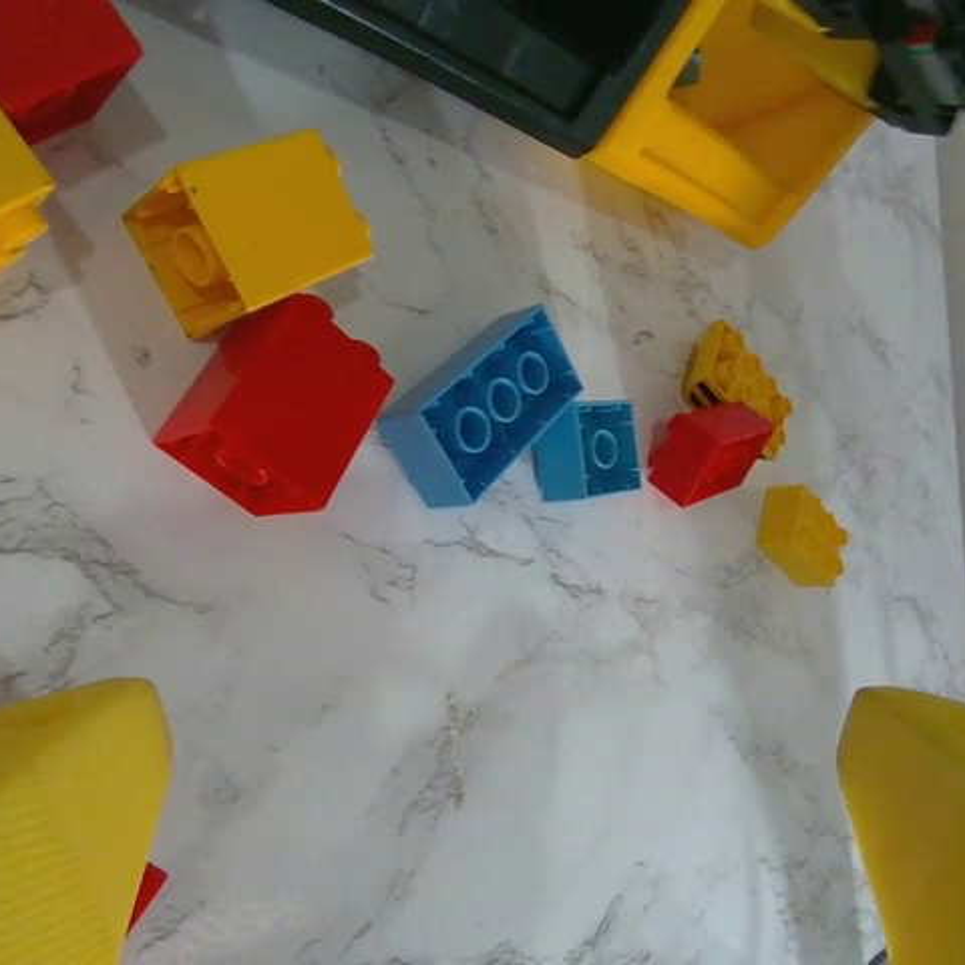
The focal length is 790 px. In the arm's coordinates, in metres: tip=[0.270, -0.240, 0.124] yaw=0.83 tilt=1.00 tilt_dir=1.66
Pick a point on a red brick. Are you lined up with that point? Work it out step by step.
Red brick: at (280, 403)
Going straight down, the gripper lands at: (136, 662)
Error right in the image ≈ 0.014 m
Error up in the image ≈ 0.056 m
Image right, in the arm's axes = (cos(yaw), sin(yaw)) = (cos(0.83), sin(0.83)) = (0.675, 0.738)
Image up, in the arm's axes = (-sin(yaw), cos(yaw)) = (-0.738, 0.675)
Move = error right × image right + error up × image up = 0.014 × (0.675, 0.738) + 0.056 × (-0.738, 0.675) = (-0.032, 0.048) m
Goal = tip + move = (0.270, -0.240) + (-0.032, 0.048) = (0.238, -0.192) m
Length of the move = √((-0.032)² + 0.048²) = 0.058 m
Lined up (within 0.02 m)? 0.058 ≥ 0.02, so no
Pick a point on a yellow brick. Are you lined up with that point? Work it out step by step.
Yellow brick: at (248, 226)
Going straight down, the gripper lands at: (136, 662)
Error right in the image ≈ 0.003 m
Error up in the image ≈ 0.093 m
Image right, in the arm's axes = (cos(yaw), sin(yaw)) = (cos(0.83), sin(0.83)) = (0.675, 0.738)
Image up, in the arm's axes = (-sin(yaw), cos(yaw)) = (-0.738, 0.675)
Move = error right × image right + error up × image up = 0.003 × (0.675, 0.738) + 0.093 × (-0.738, 0.675) = (-0.067, 0.065) m
Goal = tip + move = (0.270, -0.240) + (-0.067, 0.065) = (0.203, -0.175) m
Length of the move = √((-0.067)² + 0.065²) = 0.093 m
Lined up (within 0.02 m)? 0.093 ≥ 0.02, so no
